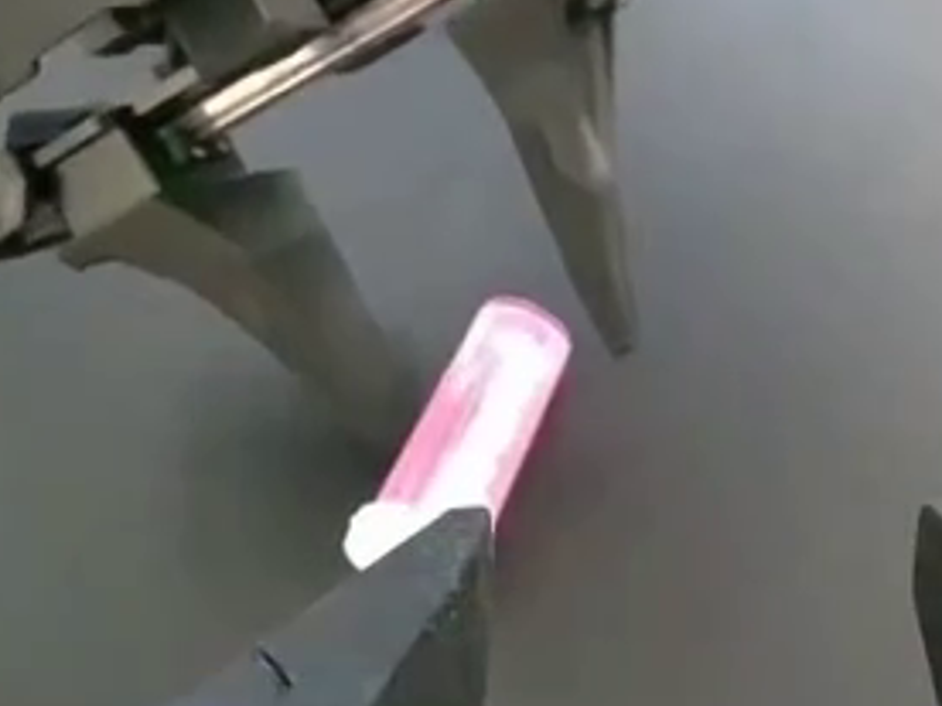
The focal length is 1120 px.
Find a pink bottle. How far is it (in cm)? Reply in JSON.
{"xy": [469, 445], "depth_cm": 22.3}
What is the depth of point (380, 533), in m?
0.21
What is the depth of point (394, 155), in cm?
32.0
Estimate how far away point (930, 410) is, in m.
0.22
